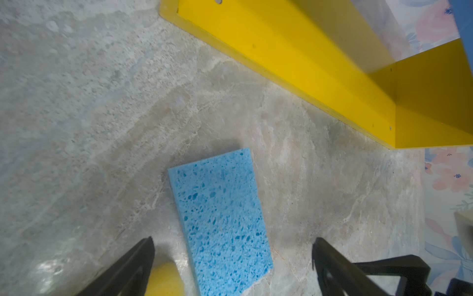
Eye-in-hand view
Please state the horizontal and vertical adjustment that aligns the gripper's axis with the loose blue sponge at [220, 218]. 9 millimetres to the left and 25 millimetres down
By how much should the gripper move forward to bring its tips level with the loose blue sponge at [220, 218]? 43 millimetres
